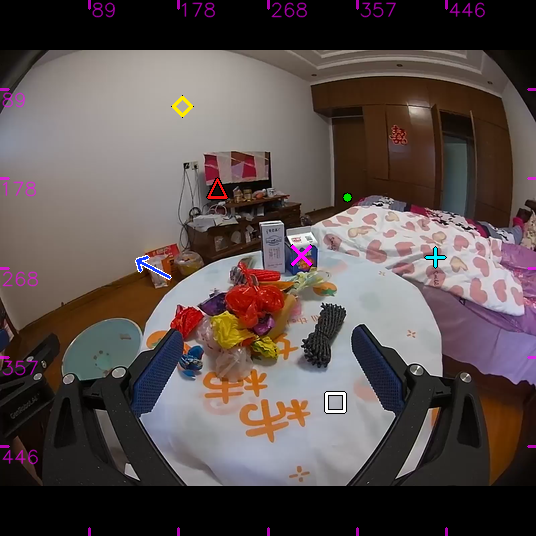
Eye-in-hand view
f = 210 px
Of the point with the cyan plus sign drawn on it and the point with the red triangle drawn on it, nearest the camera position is the point with the cyan plus sign drawn on it.
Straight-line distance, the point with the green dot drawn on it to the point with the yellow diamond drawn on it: 138 inches.
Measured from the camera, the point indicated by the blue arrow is 73 inches away.
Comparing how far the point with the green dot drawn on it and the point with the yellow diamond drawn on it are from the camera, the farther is the point with the green dot drawn on it.
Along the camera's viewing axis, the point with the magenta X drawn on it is 20 inches out.
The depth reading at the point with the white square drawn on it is 8 inches.
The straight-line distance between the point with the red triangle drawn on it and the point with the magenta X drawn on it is 76 inches.
